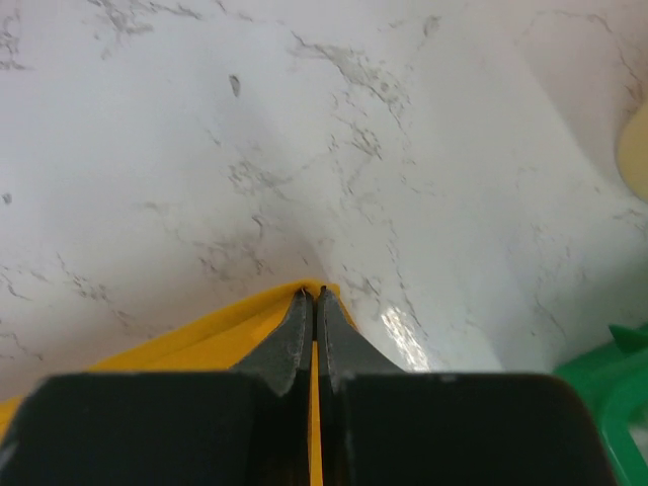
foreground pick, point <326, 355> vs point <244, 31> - point <326, 355>
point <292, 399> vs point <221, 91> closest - point <292, 399>
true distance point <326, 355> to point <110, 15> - 24cm
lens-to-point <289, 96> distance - 21cm
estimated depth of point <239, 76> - 22cm
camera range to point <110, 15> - 22cm
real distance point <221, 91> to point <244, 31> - 4cm
